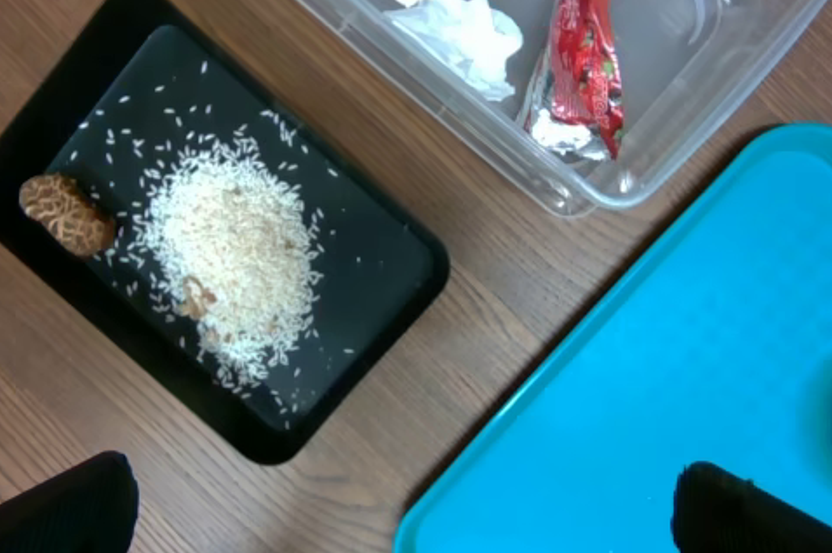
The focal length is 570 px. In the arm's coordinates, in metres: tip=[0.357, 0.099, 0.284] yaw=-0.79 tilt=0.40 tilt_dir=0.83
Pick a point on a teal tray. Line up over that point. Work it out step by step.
Teal tray: at (794, 286)
Going straight down, the gripper lands at: (417, 310)
Gap right in the picture ≈ 0.250 m
Gap up in the picture ≈ 0.019 m
Picture right, in the arm's axes = (cos(yaw), sin(yaw)) = (cos(-0.79), sin(-0.79)) = (0.704, -0.710)
Picture up, in the arm's axes = (-sin(yaw), cos(yaw)) = (0.710, 0.704)
Move = gap right · picture right + gap up · picture up = 0.250 · (0.704, -0.710) + 0.019 · (0.710, 0.704) = (0.189, -0.164) m
New position = tip + move = (0.357, 0.099) + (0.189, -0.164) = (0.546, -0.065) m
Length of the move = √(0.189² + (-0.164)²) = 0.250 m
Already lined up (within 0.02 m)? 0.250 ≥ 0.02, so no
